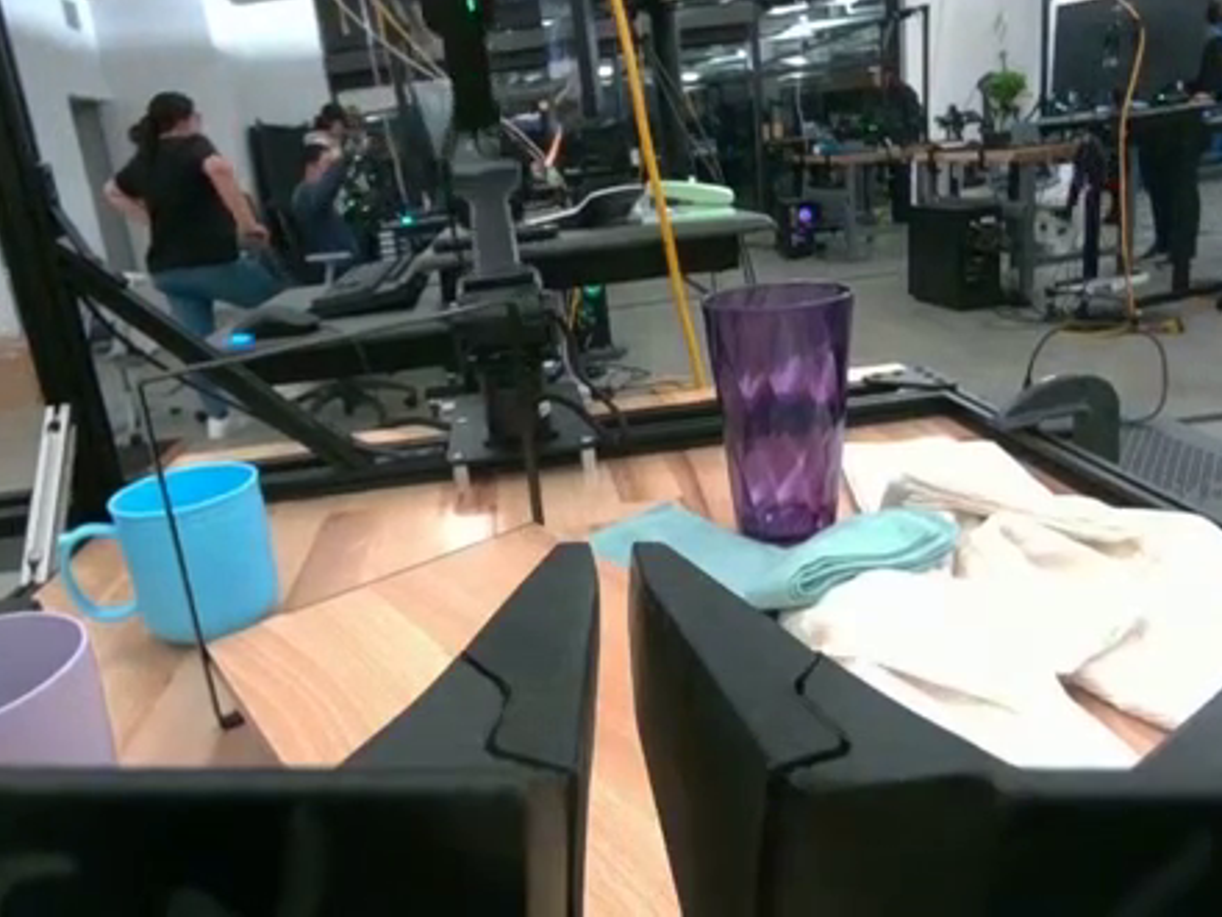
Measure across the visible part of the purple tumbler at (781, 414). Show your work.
True span ~ 7.1 cm
Endpoints: (723, 414), (842, 414)
Apparent span = 842 - 723 = 119 px
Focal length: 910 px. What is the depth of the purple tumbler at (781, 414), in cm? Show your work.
Distance from the camera = focal length * true span / apparent span = 910 * 7.1 / 119 = 54.3 cm
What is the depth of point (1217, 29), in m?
4.10
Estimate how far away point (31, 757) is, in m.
0.27
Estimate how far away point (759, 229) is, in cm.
118.3
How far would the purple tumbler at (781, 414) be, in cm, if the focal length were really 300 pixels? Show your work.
Distance from the camera = focal length * true span / apparent span = 300 * 7.1 / 119 = 17.9 cm
